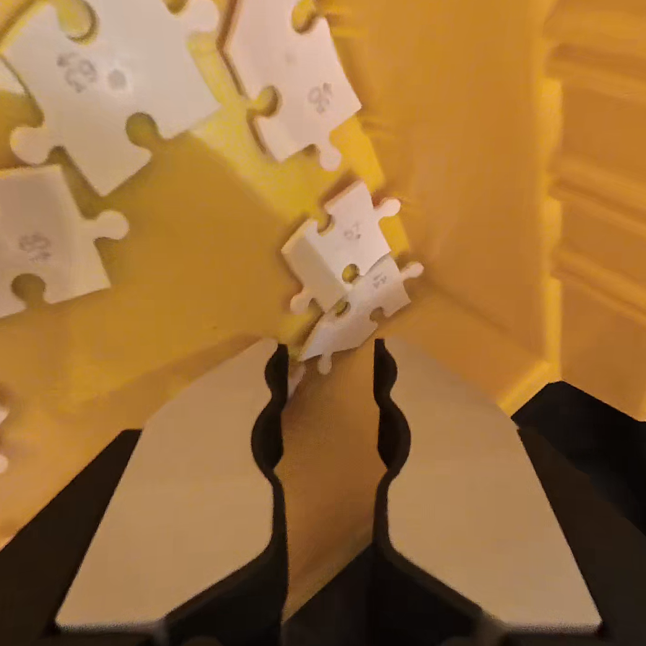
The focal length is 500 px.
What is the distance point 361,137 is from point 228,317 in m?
0.055

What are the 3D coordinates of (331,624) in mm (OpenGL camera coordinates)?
(3, -121, -185)

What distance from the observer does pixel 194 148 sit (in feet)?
0.341

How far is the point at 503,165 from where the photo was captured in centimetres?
9.9

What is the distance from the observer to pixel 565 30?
0.071 m

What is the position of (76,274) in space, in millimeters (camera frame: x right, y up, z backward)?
(-48, 8, -101)

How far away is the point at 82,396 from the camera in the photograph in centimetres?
11.8

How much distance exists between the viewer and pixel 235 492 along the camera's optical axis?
78 mm

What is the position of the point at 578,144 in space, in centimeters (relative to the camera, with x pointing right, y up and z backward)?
(4.1, 2.7, -8.2)

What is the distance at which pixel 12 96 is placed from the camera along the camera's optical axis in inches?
3.29

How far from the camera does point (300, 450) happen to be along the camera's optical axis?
0.497 feet

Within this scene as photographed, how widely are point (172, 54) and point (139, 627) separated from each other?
8.9 cm

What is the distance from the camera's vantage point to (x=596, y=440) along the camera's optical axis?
25.9cm

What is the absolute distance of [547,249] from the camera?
0.351 ft
